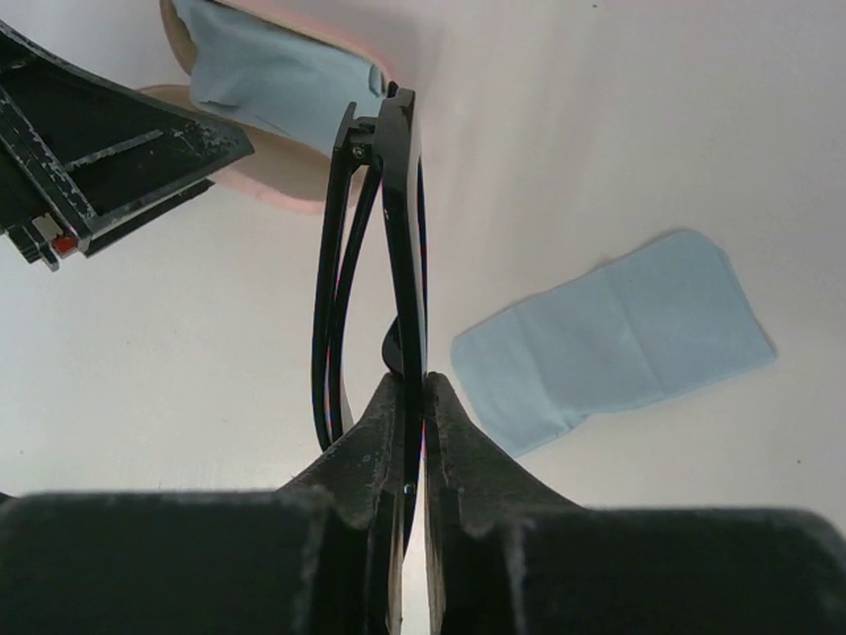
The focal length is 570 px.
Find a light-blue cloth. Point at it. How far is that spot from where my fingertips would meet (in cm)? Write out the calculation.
Where the fingertips would meet: at (415, 383), depth ≈ 14.9 cm
Light-blue cloth: at (645, 331), depth ≈ 26.4 cm
Forward = object depth - fingertip depth = 26.4 - 14.9 = 11.5 cm
Right of the fingertips ≈ 10.6 cm
Down from the fingertips ≈ -1.1 cm
Straight-line distance = sqrt(forward^2 + right^2 + down^2) = sqrt(11.5^2 + 10.6^2 + (-1.1)^2) = 15.7 cm
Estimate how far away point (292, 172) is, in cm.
32.4
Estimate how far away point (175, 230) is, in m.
0.35
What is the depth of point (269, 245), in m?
0.33
